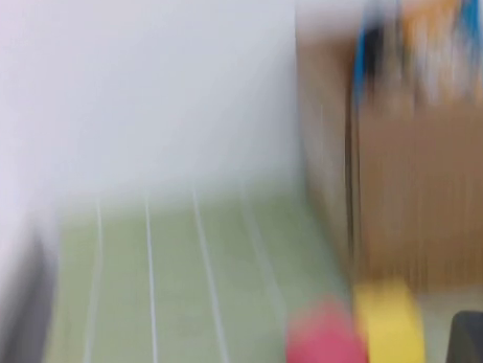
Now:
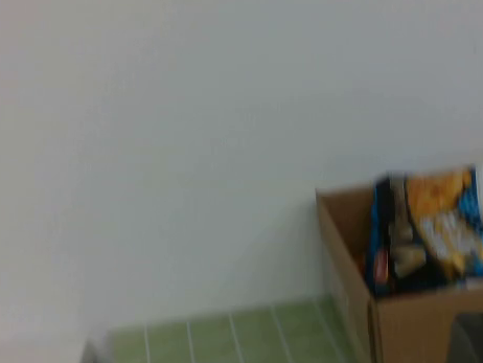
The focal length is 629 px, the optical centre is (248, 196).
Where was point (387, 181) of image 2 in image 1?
[378, 26]
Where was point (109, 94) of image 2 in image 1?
out of view
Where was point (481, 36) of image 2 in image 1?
out of view
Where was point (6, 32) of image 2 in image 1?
out of view
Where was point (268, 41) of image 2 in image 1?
out of view
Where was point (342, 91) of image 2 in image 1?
out of view
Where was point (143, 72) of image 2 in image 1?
out of view
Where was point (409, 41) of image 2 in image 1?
out of view
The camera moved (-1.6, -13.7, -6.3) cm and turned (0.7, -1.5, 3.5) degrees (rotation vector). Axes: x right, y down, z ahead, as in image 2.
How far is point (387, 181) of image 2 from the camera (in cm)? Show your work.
Match in image 1: (378, 26)
Lens distortion: small
Corrected for the turn = (378, 26) rotated by (-0.7, 1.5, -3.5) degrees = (384, 25)
Parallax in y = 25 − 181 = -156 px
Pixels from centre = 25 − 196 = -171 px
Depth = (focal length × move down − pixels from centre × move ahead) ÷ parallax = (629 × (-13.7) − (-171) × (-6.3)) ÷ (-156) = (-8617.3 − 1077.3) ÷ (-156) = -9694.6 ÷ (-156) = 62.1 cm
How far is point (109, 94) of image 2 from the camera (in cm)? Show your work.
Match in image 1: out of view, so can't triangulate
Depth ≈ 62.4 cm
